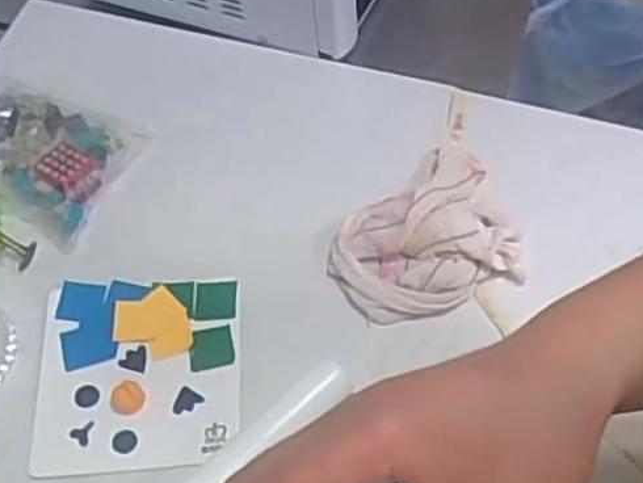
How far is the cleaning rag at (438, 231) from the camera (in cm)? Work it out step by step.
Edge pixels: (337, 286), (486, 174)
True size ≈ 16.7 cm
Size in pixels = √((486 − 337)² + (286 − 174)²) = 186 px
Focal length ≈ 790 px
Depth = focal length × true size / size in pixels = 790 × 16.7 / 186 = 70.9 cm
